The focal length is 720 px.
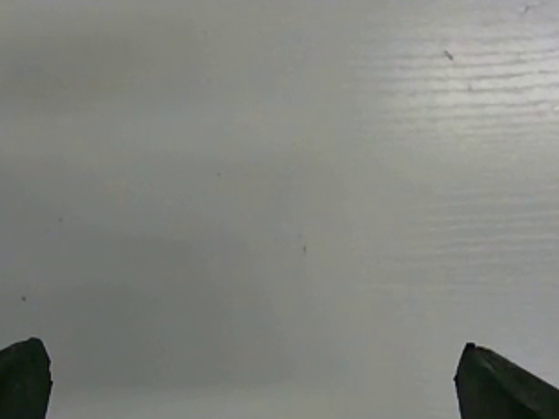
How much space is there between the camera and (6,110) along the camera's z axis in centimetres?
28.7

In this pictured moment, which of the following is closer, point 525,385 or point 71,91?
point 525,385

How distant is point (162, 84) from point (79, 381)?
131 millimetres

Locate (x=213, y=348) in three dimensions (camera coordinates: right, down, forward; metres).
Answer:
(-0.028, 0.059, 0.300)

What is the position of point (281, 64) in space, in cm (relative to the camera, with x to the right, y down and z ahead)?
(0.1, -5.5, 28.1)

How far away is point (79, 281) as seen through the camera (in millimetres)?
297

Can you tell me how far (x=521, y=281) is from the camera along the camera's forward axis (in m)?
0.29

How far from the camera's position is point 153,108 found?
0.934ft

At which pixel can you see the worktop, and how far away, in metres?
(243, 50), 0.280 metres

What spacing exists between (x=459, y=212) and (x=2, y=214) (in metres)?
0.19

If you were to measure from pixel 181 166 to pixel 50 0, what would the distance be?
0.08 meters

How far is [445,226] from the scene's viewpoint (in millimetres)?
289

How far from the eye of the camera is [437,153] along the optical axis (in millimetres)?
284

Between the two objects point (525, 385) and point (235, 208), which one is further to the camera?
point (235, 208)

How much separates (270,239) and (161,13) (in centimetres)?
9.7

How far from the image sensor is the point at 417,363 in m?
0.30

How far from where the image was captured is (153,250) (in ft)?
0.96

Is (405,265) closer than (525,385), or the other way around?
(525,385)
